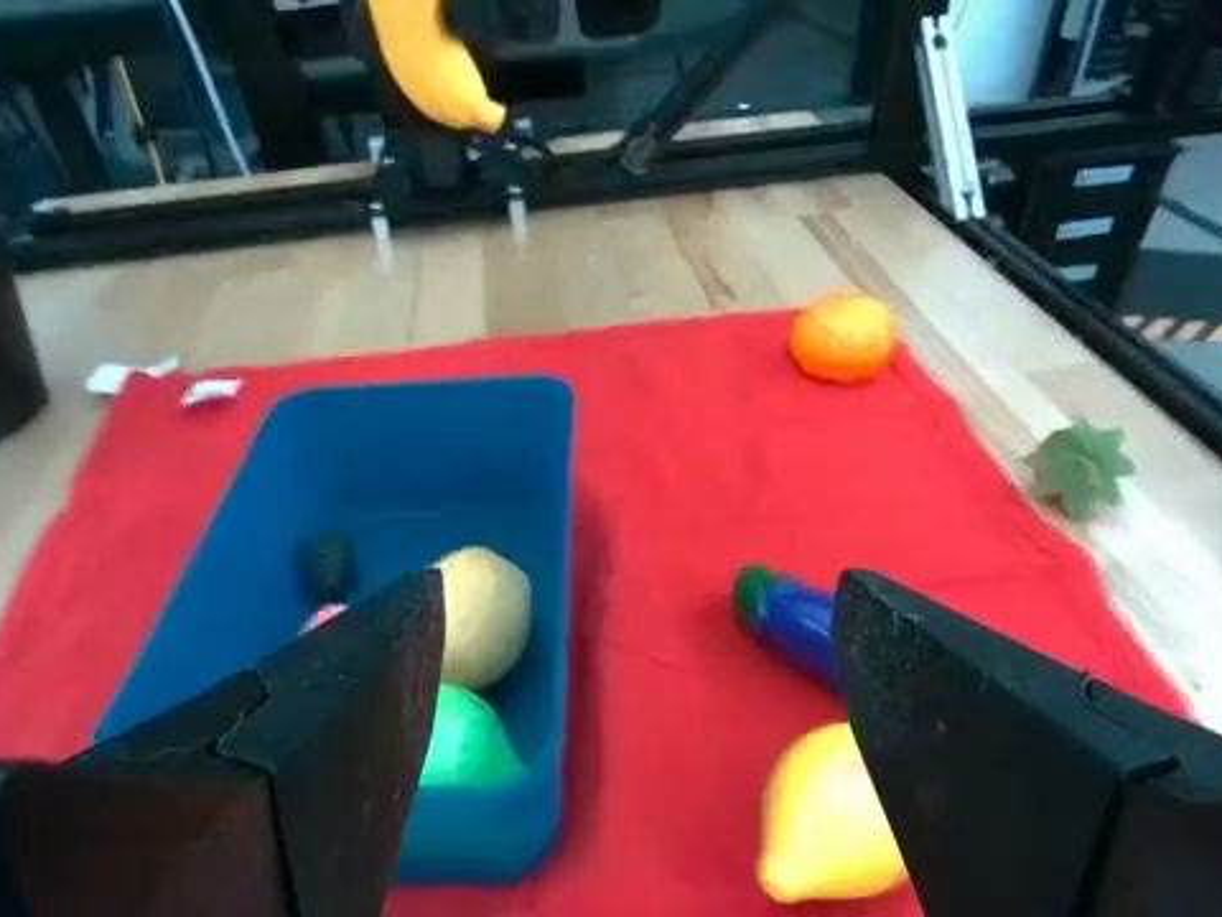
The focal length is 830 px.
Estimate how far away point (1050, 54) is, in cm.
308.4
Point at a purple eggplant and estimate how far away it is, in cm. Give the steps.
Position in the image: (785, 610)
Endpoints: (778, 653), (816, 590)
Apparent span = sqrt((816 - 778)**2 + (653 - 590)**2) = 74 px
Actual span ~ 2.6 cm
Depth = focal length * actual span / apparent span = 830 * 2.6 / 74 = 29.2 cm
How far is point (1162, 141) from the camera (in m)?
0.665
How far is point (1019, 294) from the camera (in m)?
0.501
